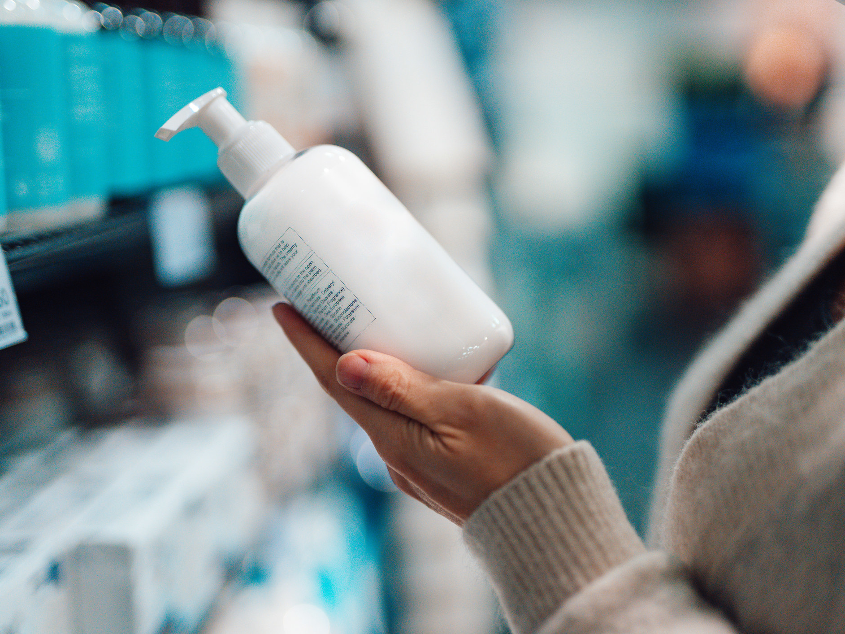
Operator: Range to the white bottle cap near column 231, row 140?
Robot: ~34.0 cm
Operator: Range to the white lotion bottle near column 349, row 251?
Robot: ~31.2 cm
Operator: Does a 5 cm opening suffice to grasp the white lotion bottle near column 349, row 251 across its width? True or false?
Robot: false
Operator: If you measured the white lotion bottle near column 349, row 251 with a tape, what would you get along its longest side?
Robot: ~17.4 cm
